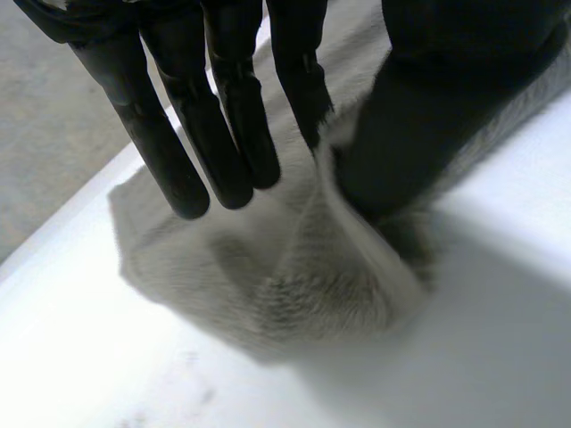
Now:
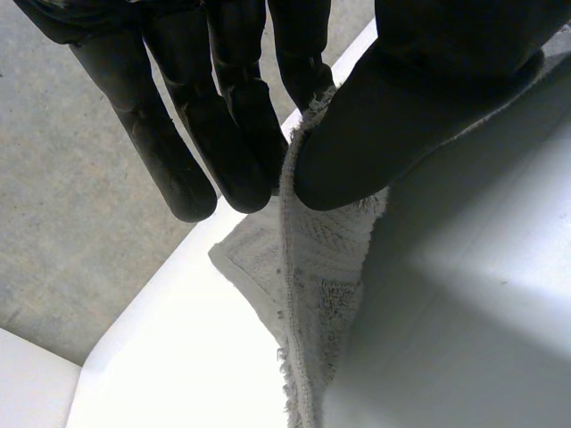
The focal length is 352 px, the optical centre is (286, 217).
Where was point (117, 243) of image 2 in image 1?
[33, 155]
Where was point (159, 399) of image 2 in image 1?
[47, 306]
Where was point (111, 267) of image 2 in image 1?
[26, 180]
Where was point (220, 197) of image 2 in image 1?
hidden
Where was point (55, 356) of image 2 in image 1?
out of view
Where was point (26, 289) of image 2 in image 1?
out of view
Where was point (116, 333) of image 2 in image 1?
[27, 248]
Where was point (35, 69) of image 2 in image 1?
out of view
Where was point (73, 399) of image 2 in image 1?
out of view
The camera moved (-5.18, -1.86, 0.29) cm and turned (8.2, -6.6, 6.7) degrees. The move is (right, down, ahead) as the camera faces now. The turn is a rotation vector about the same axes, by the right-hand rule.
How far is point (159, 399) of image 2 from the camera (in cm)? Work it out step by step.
Match in image 1: (47, 306)
Lens distortion: small
Corrected for the turn = (47, 306) rotated by (-8.2, 6.6, -6.7) degrees = (106, 379)
Disparity in x = 106 − 159 = -53 px
Pixels from centre = 106 − 286 = -180 px
Depth = (focal length × move right − pixels from centre × move ahead) ÷ disparity = (352 × (-5.18) − (-180) × 0.29) ÷ (-53) = (-1823.36 − (-52.2)) ÷ (-53) = -1771.16 ÷ (-53) = 33.4 cm
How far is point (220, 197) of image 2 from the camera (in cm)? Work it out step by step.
Match in image 1: hidden, so can't triangulate
Depth ≈ 65.9 cm
